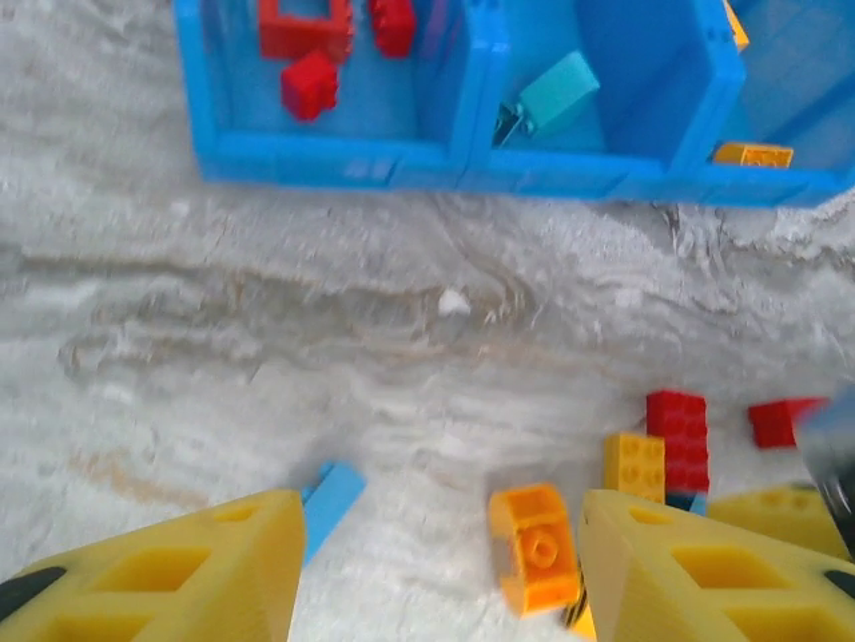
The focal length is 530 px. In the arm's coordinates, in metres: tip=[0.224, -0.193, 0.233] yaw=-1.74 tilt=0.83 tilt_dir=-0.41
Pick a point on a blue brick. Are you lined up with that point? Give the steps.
Blue brick: at (331, 494)
Going straight down, the gripper lands at: (345, 516)
Error right in the image ~ -0.008 m
Error up in the image ~ 0.011 m
Image right, in the arm's axes = (cos(yaw), sin(yaw)) = (cos(-1.74), sin(-1.74)) = (-0.168, -0.986)
Image up, in the arm's axes = (-sin(yaw), cos(yaw)) = (0.986, -0.168)
Move = error right * image right + error up * image up = -0.008 * (-0.168, -0.986) + 0.011 * (0.986, -0.168) = (0.012, 0.006) m
Goal = tip + move = (0.224, -0.193) + (0.012, 0.006) = (0.236, -0.187) m
Length of the move = sqrt(0.012**2 + 0.006**2) = 0.013 m
Lined up (within 0.02 m)? 0.013 < 0.02, so yes
